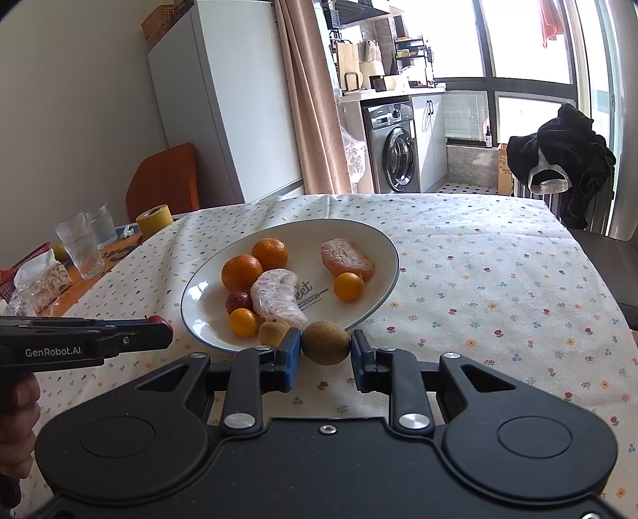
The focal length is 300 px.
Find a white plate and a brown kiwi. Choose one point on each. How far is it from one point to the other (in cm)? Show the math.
White plate: pixel (204, 316), depth: about 26.2 cm
Brown kiwi: pixel (324, 341), depth: about 12.8 cm
Gap in the image plane: about 11.6 cm
Depth gap = 26.2 - 12.8 = 13.4 cm
Straight-line distance = sqrt(gap in the image plane^2 + depth gap^2) = sqrt(11.6^2 + 13.4^2) = 17.7 cm
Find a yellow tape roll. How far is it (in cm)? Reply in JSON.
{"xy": [156, 218], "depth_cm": 55.6}
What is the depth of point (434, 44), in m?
2.08
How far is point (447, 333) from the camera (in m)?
0.22
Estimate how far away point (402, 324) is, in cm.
24.1
